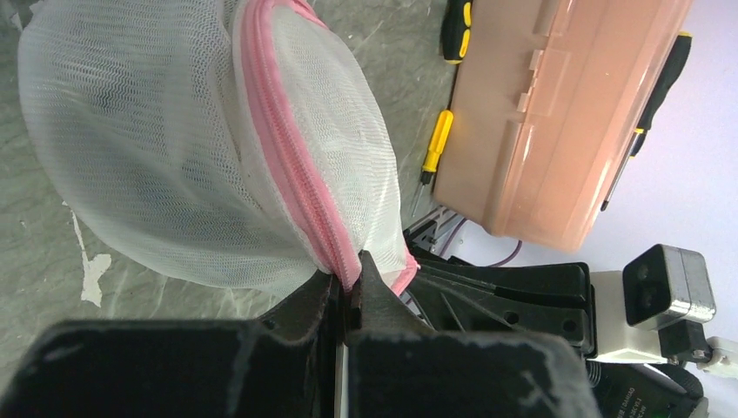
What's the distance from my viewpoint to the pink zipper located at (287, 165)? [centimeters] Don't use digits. eleven centimetres
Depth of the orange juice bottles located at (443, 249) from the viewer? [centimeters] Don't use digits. orange juice bottles not visible
